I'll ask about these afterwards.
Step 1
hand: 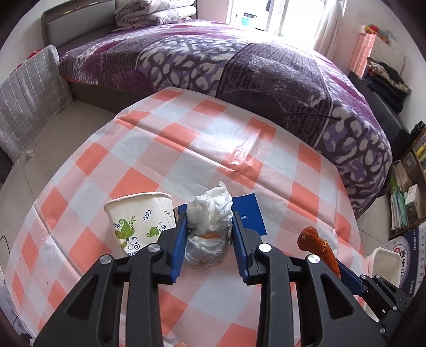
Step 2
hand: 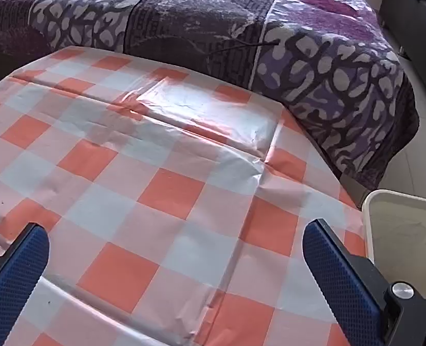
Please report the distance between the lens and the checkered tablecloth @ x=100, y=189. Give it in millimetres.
The scene depth at the checkered tablecloth @ x=100, y=189 is 335 mm.
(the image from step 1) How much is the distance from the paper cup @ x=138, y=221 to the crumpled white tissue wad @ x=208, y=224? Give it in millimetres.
distance from the paper cup @ x=138, y=221 to the crumpled white tissue wad @ x=208, y=224 is roughly 92 mm
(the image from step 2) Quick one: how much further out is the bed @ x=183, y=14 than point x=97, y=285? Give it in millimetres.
The bed @ x=183, y=14 is more remote from the camera than point x=97, y=285 by 280 mm.
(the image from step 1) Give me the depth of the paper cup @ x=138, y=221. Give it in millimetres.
Relative to the camera, the paper cup @ x=138, y=221 sits at a depth of 156 mm.
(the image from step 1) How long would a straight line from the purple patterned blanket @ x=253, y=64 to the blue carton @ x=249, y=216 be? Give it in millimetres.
The vector from the purple patterned blanket @ x=253, y=64 to the blue carton @ x=249, y=216 has a length of 337 mm.
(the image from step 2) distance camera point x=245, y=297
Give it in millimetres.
Point x=245, y=297 is at a depth of 271 mm.
